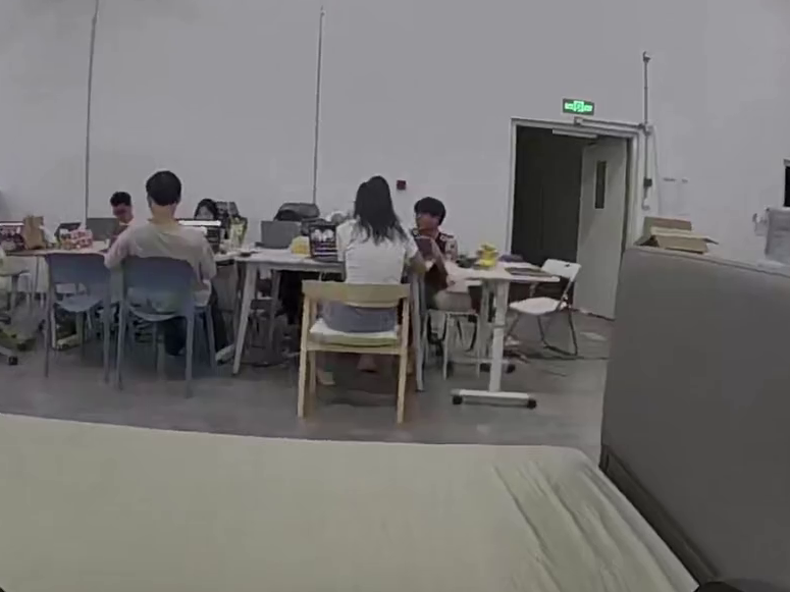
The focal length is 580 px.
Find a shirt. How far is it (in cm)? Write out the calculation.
Location: (175, 243)
Endpoints: (114, 238), (214, 262)
Size in pixels = √((214 - 114)² + (262 - 238)²) = 103 px
Real size ≈ 56.7 cm
Distance from the camera = focal length × real size / size in pixels = 580 × 56.7 / 103 = 319.3 cm
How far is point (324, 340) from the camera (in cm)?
297.3
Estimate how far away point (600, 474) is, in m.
1.205
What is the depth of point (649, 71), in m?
5.684
